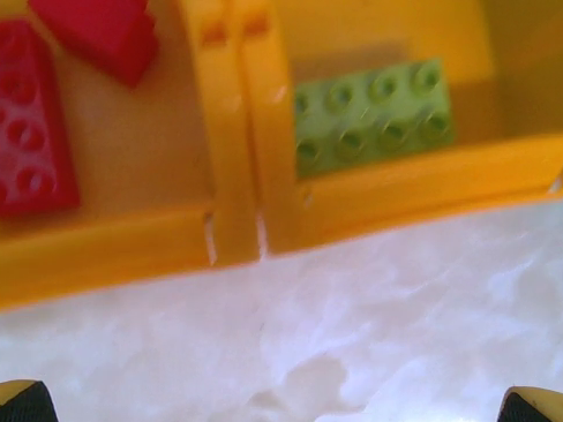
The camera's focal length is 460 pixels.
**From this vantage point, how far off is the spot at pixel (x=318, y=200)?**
Along the camera's viewing axis, the spot at pixel (x=318, y=200) is 14 centimetres out.

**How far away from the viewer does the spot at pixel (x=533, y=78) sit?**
From the lens, the spot at pixel (x=533, y=78) is about 18 centimetres away.

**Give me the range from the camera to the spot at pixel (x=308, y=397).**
The photo places the spot at pixel (x=308, y=397) at a depth of 18 centimetres.

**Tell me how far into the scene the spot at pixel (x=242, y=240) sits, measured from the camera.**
The spot at pixel (x=242, y=240) appears at a camera distance of 14 centimetres.

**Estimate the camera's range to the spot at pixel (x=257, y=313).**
The spot at pixel (x=257, y=313) has a depth from the camera of 18 centimetres.

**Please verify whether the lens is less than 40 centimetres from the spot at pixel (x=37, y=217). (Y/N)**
Y

